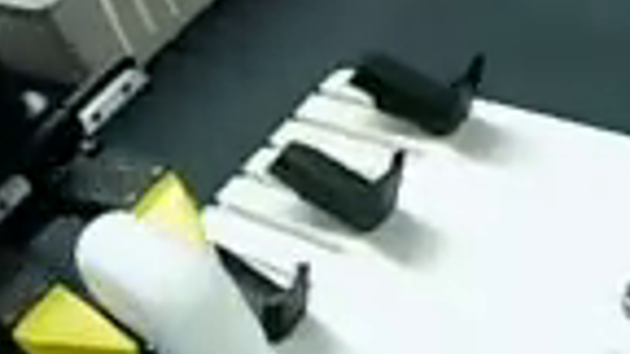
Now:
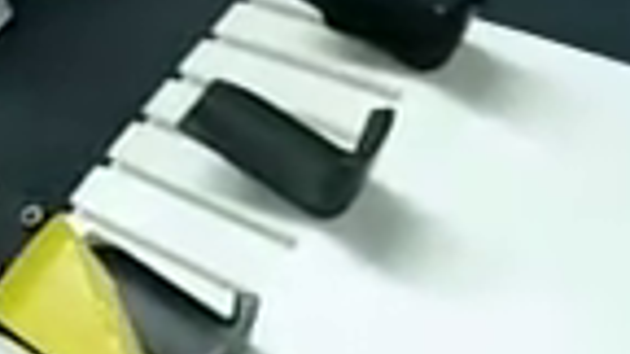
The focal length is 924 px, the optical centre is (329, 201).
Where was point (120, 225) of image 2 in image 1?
[225, 240]
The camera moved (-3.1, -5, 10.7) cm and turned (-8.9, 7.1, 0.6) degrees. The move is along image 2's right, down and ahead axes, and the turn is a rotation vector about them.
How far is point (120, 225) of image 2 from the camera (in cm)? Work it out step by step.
In image 1: (225, 240)
Lens distortion: small
Corrected for the turn = (225, 240) rotated by (8.9, -7.1, -0.6) degrees = (105, 97)
Disparity in y = 97 − 225 = -128 px
Pixels from centre = 97 − 201 = -104 px
Depth = (focal length × move down − pixels from centre × move ahead) / disparity = (924 × (-5) − (-104) × 10.7) / (-128) = (-4620 − (-1112.8)) / (-128) = -3507.2 / (-128) = 27.4 cm
